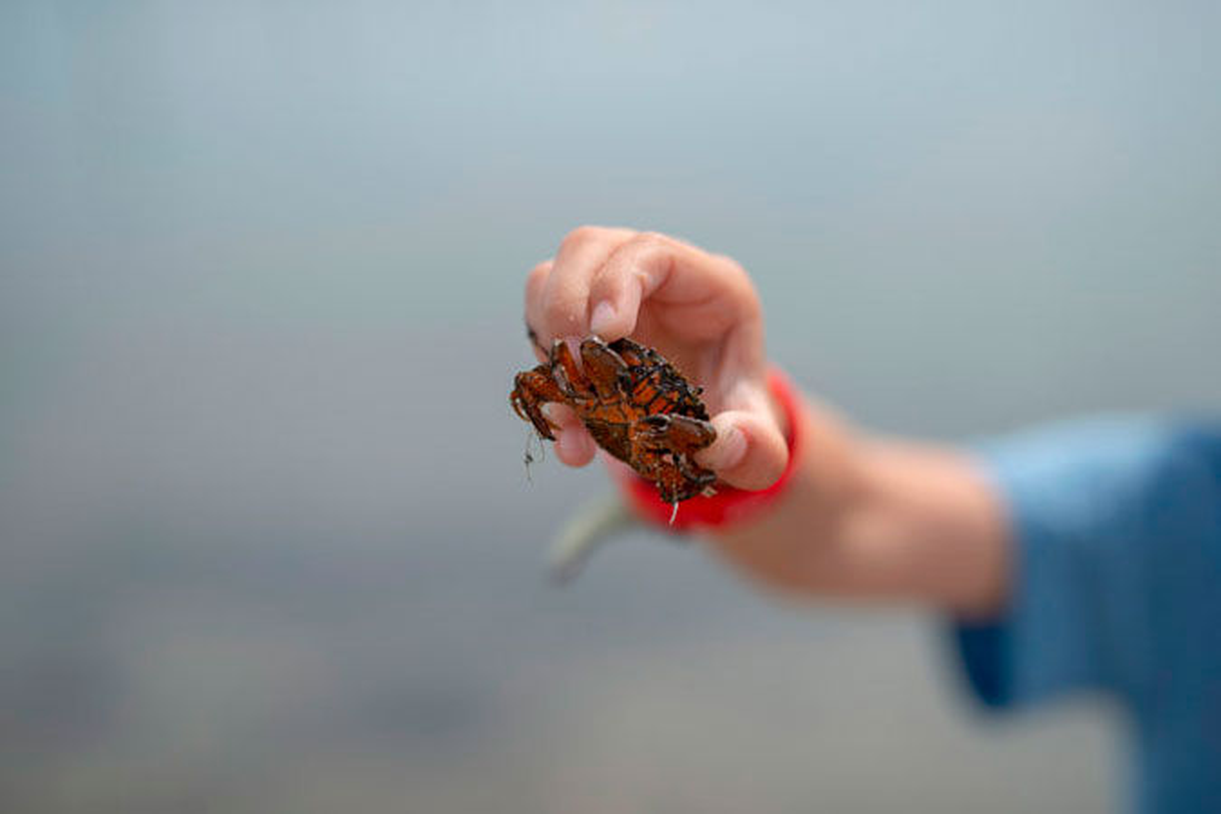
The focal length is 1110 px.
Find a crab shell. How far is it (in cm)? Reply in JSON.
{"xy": [626, 409], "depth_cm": 23.7}
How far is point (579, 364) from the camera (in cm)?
23.8
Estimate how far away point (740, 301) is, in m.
0.260
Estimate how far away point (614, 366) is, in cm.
23.4
